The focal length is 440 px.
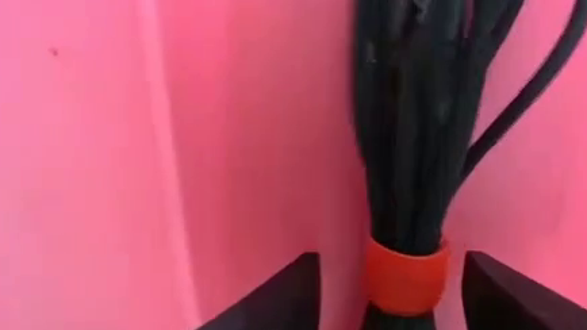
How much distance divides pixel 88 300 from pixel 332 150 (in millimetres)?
81

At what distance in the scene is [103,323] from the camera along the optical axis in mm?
128

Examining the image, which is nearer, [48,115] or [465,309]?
[465,309]

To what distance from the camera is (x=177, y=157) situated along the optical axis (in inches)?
4.77

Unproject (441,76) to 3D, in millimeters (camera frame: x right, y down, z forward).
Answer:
(34, -20, 97)

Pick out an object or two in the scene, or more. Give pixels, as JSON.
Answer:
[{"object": "black cable", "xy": [415, 167]}]

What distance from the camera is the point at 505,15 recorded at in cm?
10.0

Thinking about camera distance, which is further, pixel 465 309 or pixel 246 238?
pixel 246 238

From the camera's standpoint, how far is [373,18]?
0.102 metres

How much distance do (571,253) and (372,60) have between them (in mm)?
83

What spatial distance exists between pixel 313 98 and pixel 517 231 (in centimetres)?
7.0

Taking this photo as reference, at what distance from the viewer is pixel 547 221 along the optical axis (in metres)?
0.118

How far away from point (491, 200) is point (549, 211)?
1.8cm

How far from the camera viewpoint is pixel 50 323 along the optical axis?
5.07 inches

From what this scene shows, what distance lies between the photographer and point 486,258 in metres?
0.094

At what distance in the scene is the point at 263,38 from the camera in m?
0.116

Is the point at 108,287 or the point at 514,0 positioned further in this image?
the point at 108,287

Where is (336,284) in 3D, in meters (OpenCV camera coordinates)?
(0.012, 0.035, 0.123)
